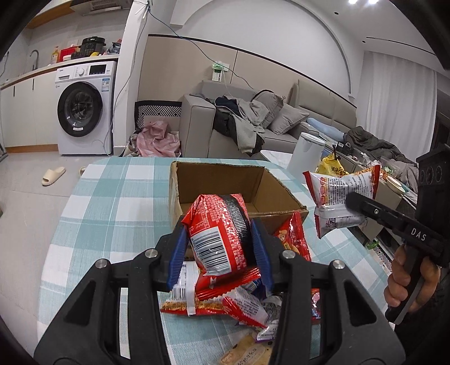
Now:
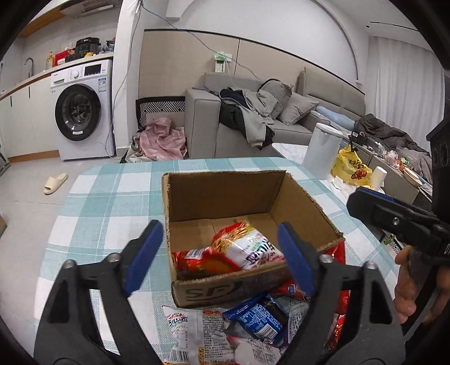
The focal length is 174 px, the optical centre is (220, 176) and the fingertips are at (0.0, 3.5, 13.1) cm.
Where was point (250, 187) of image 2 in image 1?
[234, 176]
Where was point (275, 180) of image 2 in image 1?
[256, 174]
